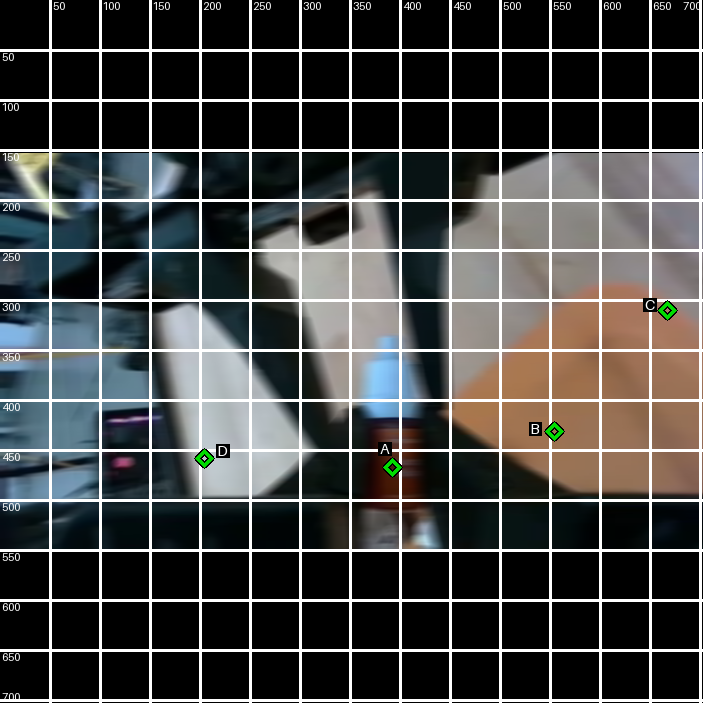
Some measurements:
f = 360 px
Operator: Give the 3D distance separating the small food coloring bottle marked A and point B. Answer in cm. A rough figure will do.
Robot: 14 centimeters
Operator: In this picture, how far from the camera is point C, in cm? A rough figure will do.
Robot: 16 centimeters
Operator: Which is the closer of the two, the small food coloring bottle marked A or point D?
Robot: the small food coloring bottle marked A
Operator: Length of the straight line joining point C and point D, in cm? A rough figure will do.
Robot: 47 centimeters
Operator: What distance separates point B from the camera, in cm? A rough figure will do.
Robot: 19 centimeters
